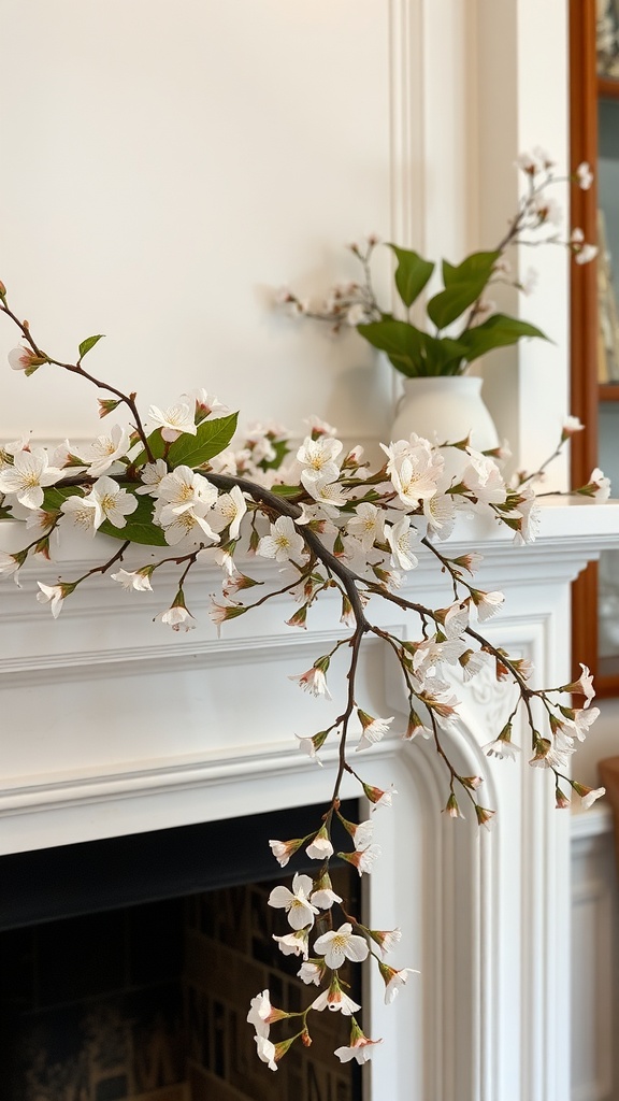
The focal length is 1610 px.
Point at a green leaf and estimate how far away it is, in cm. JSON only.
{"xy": [414, 348], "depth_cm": 182.4}
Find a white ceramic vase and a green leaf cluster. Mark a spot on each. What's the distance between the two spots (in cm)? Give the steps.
White ceramic vase: pixel (445, 412), depth ~ 176.2 cm
Green leaf cluster: pixel (443, 315), depth ~ 181.7 cm
Gap across the image ~ 11.4 cm
Depth gap = 181.7 - 176.2 = 5.5 cm
Straight-line distance = sqrt(gap across the image**2 + depth gap**2) = sqrt(11.4**2 + 5.5**2) = 12.7 cm
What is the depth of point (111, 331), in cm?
174.1
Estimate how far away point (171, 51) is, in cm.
176.8
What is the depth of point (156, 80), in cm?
175.9
